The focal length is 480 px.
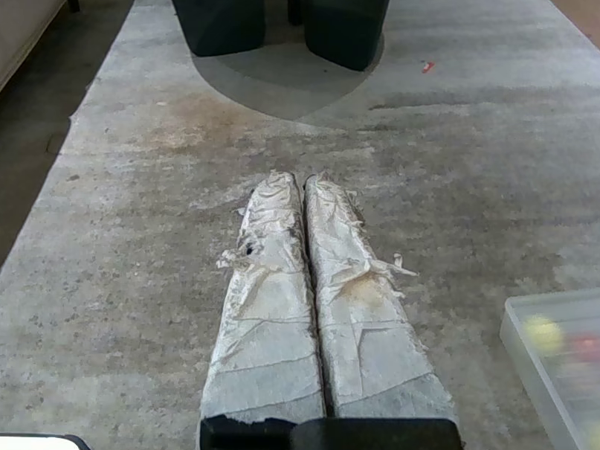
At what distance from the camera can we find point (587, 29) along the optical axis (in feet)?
5.140

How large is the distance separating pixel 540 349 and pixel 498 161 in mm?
467

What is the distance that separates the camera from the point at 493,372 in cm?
77.4

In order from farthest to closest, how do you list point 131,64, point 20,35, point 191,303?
point 131,64 → point 20,35 → point 191,303

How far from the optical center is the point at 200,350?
0.794 m

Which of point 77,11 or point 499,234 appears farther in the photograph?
point 77,11

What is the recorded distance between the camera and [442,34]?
1549 millimetres

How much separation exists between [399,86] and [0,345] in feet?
3.709

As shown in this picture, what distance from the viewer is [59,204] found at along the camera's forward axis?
1.031 metres

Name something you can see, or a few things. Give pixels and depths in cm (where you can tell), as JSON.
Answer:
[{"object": "clear box", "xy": [517, 325]}, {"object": "yellow-green tennis ball", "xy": [543, 335], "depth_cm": 81.5}, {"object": "red die", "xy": [592, 347], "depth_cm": 80.1}]

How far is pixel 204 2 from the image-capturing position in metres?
1.334

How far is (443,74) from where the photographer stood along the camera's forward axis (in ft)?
4.526

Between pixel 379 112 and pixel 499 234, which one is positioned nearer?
pixel 499 234

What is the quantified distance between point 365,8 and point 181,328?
0.940 meters

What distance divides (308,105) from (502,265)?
642 mm

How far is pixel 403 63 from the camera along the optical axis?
1424 mm

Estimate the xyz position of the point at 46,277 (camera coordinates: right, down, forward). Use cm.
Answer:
(-49.6, 10.4, 89.5)

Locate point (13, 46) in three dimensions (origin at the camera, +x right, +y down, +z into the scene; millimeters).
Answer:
(-734, -458, 1156)
